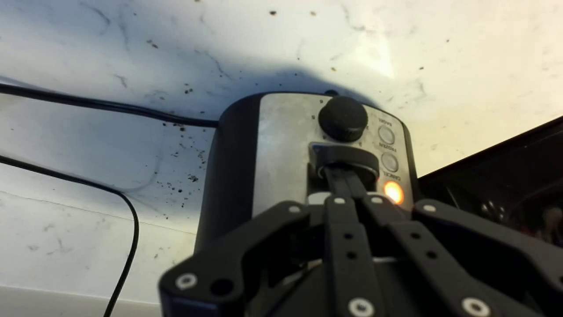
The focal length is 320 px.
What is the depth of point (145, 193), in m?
0.402
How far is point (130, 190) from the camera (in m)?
0.400
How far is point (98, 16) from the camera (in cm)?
18.9
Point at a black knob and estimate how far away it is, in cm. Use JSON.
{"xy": [343, 116], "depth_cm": 20.0}
